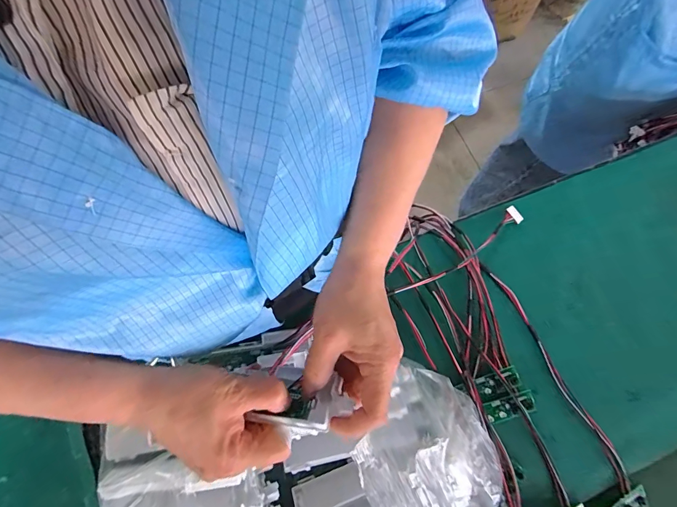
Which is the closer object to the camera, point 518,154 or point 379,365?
point 379,365

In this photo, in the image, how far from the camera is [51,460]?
0.391 meters

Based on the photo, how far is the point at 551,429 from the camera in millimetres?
422

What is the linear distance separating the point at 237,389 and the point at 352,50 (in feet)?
0.725

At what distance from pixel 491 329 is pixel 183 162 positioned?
1.355ft

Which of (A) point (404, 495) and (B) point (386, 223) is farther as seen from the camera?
(A) point (404, 495)

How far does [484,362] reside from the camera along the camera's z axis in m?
0.436

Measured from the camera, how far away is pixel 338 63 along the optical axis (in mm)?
173

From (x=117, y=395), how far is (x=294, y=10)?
0.780ft

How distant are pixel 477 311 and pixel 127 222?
0.407 meters

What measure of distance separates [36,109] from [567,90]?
2.667ft

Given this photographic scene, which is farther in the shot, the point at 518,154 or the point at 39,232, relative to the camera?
the point at 518,154

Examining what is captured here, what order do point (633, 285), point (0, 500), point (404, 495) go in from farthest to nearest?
point (633, 285) > point (0, 500) > point (404, 495)

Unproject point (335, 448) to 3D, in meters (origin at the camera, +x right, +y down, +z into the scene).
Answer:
(-0.003, 0.203, 0.384)

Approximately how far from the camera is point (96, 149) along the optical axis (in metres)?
0.128

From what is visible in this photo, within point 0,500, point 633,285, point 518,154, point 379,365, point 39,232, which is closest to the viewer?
point 39,232

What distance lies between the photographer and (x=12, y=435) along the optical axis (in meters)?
0.396

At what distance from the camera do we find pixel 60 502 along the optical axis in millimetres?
383

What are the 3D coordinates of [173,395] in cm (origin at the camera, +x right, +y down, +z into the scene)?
(-10.8, 9.3, 24.2)

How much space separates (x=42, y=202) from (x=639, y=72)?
783mm

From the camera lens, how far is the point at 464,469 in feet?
1.129

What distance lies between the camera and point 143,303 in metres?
0.230

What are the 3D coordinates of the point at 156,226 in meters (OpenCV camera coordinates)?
(-0.080, -0.012, 0.161)
